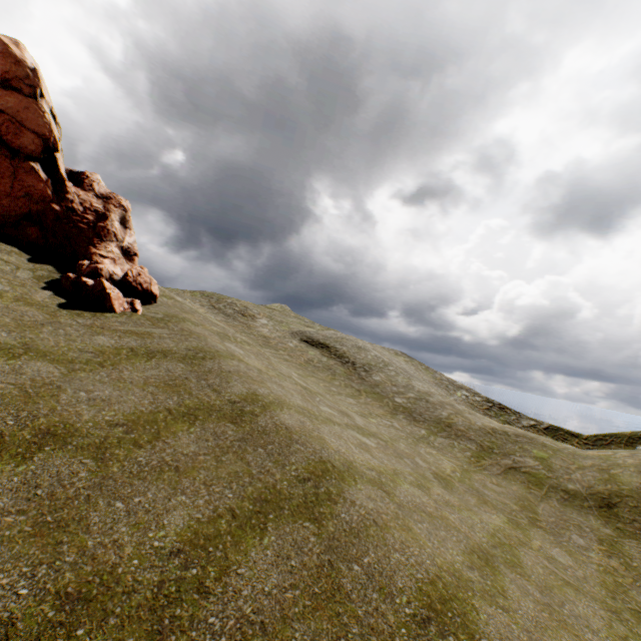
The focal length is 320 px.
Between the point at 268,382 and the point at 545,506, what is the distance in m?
14.9

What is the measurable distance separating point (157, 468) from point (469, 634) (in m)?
6.28

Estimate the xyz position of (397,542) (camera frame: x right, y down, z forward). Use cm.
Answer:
(158, 458, 662)

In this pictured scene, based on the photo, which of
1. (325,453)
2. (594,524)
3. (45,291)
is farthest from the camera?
(594,524)

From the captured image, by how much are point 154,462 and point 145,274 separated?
977 centimetres

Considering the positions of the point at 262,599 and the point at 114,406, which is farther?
the point at 114,406

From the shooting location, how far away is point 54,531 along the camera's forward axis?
4.75 m

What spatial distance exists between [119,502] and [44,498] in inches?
42.0

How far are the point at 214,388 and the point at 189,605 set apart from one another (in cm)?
564

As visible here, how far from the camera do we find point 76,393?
737 centimetres

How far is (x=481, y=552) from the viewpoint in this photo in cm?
892

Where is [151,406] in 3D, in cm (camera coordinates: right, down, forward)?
(-416, 211, 791)

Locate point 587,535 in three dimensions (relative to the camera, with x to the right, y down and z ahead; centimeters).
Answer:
(1148, 924, 1379)

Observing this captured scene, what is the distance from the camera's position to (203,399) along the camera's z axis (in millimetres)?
8930

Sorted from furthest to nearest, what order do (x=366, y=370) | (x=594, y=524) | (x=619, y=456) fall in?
(x=366, y=370)
(x=619, y=456)
(x=594, y=524)

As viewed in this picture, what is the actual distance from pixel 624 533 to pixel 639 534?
0.57 metres

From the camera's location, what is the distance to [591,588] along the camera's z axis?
33.6 feet

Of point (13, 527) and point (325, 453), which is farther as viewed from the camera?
point (325, 453)

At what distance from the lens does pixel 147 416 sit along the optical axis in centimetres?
755

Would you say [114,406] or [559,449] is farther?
[559,449]

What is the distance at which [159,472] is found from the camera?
247 inches

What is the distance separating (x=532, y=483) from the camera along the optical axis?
17625 millimetres

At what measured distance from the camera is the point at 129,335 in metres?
10.7
